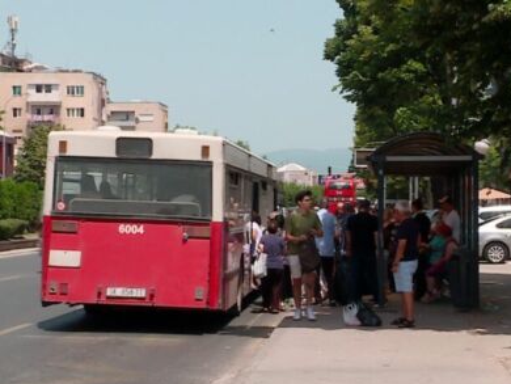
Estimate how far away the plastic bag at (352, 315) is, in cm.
1328.9
